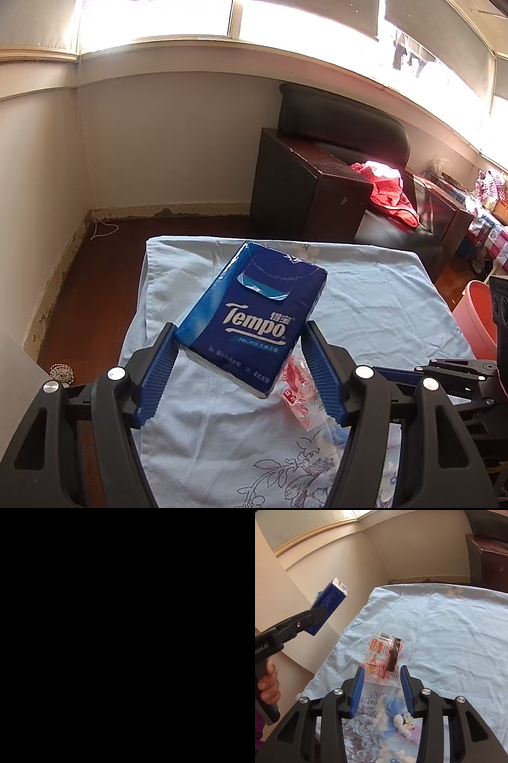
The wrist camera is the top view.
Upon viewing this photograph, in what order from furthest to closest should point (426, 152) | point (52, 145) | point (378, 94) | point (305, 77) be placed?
point (426, 152), point (378, 94), point (305, 77), point (52, 145)

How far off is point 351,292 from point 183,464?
1.049 feet

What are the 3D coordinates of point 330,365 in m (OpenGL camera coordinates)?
(0.030, -0.042, -0.081)

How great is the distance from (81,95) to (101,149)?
32.7 centimetres

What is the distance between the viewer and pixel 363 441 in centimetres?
4.4

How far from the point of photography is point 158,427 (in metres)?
0.158

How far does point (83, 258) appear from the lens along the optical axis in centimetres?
95.0

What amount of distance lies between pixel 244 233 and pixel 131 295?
27.26 inches

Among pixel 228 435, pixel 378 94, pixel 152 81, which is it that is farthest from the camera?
pixel 378 94

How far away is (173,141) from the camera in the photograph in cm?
106.0

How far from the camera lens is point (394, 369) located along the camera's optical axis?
165 millimetres

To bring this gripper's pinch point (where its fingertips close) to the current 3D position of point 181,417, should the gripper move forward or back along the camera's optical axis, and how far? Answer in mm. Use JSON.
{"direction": "forward", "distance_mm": 46}

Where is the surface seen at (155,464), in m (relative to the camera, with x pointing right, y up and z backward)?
(-0.080, -0.175, -0.131)

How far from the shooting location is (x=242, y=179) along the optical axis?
4.306 feet

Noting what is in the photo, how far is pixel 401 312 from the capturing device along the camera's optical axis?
1.077 ft

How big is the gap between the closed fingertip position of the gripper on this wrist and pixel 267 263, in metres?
0.039

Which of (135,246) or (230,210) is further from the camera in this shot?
(230,210)

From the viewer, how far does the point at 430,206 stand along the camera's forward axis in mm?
909

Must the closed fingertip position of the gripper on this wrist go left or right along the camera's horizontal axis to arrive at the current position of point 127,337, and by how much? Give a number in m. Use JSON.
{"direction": "left", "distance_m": 0.132}

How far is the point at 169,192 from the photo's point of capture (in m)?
1.257

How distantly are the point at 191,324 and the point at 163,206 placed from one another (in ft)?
4.340

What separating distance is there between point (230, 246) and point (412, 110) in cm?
163.0

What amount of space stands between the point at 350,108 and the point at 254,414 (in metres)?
1.304

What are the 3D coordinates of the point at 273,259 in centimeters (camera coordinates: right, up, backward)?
(1.1, -0.3, -13.4)

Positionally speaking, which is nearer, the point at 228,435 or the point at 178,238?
the point at 228,435

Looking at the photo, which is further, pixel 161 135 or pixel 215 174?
pixel 215 174

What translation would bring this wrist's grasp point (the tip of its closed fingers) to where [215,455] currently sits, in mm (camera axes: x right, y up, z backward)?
(-23, -134, -24)
